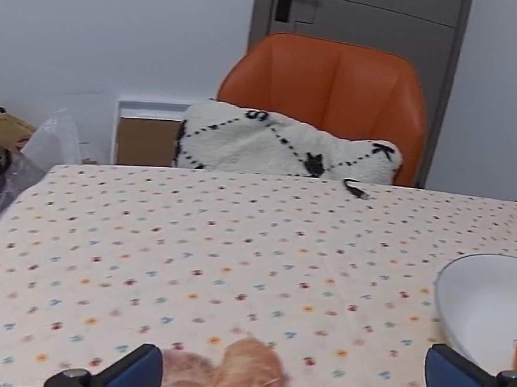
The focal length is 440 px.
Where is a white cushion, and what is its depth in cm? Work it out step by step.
Location: (283, 145)
Endpoints: (180, 132), (401, 153)
Apparent size = sqrt((401 - 180)^2 + (153 - 132)^2) = 222 px
Actual size ≈ 46.9 cm
Depth = focal length * actual size / apparent size = 440 * 46.9 / 222 = 93.0 cm
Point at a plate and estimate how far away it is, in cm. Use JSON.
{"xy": [489, 300], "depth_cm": 36.4}
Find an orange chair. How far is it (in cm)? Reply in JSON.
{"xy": [330, 89], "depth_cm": 98.1}
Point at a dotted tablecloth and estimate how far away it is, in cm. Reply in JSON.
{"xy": [195, 259], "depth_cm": 37.2}
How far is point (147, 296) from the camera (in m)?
0.319
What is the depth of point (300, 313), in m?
0.332
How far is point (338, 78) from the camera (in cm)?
97.1
